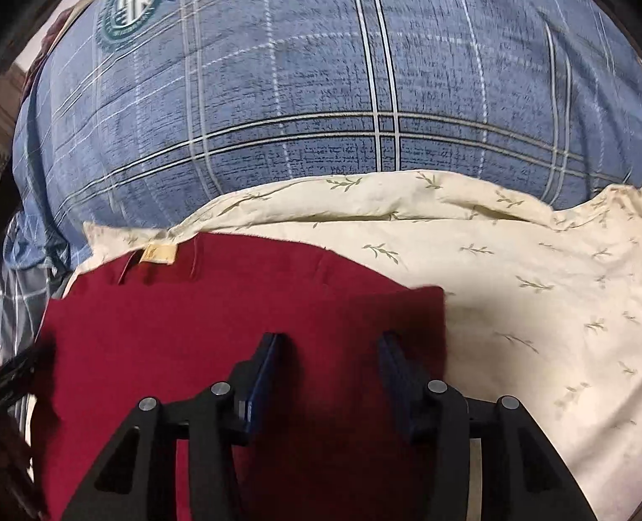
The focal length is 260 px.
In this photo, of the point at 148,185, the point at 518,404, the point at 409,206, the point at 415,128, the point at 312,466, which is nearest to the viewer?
the point at 518,404

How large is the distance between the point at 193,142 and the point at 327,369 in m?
0.211

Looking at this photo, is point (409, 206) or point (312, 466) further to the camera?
point (409, 206)

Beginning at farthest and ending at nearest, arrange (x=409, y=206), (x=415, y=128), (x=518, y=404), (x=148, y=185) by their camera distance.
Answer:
1. (x=148, y=185)
2. (x=409, y=206)
3. (x=415, y=128)
4. (x=518, y=404)

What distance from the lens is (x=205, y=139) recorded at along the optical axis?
0.624ft

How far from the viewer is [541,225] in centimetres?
15.7

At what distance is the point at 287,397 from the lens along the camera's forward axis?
0.338 feet

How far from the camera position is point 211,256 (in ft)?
0.607

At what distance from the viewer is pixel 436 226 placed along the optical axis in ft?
0.583

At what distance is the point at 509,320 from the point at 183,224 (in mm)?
286

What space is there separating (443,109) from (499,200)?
0.272 ft

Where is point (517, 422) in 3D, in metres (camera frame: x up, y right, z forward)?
(-0.049, 0.060, 0.050)

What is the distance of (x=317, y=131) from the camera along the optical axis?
17.7 cm

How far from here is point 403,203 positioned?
7.33 inches

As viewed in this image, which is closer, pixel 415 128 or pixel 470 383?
pixel 470 383

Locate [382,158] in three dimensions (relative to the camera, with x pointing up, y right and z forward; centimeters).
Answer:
(7.8, 4.6, 18.1)

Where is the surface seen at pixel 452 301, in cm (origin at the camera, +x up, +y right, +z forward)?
(-2.3, 7.6, 13.5)

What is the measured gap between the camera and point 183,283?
16.9cm

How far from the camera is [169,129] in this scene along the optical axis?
0.619 ft

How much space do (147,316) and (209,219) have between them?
0.347 feet

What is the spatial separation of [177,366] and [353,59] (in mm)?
231

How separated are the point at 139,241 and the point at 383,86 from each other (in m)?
0.289

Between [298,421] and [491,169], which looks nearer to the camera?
[298,421]
